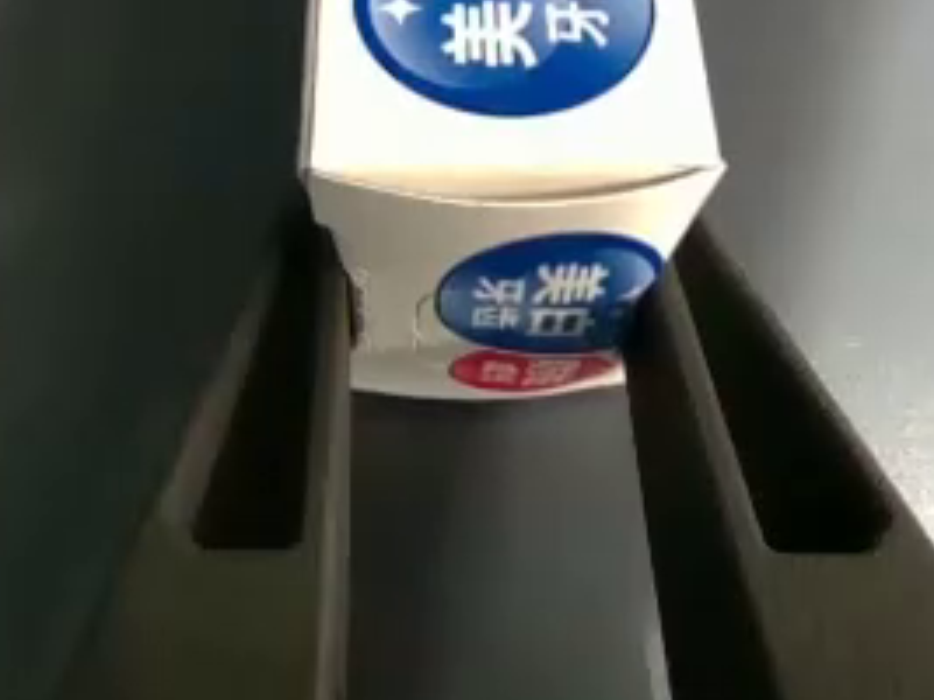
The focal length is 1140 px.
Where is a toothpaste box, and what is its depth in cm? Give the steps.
Pixel: (512, 131)
Opposite edges: (313, 1), (690, 1)
Span in pixels = 690 - 313 = 377 px
Actual span ≈ 3.4 cm
Distance = focal length * actual span / span in pixels = 1140 * 3.4 / 377 = 10.3 cm
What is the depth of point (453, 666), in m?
0.12
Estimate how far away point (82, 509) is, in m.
0.14
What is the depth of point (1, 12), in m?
0.17
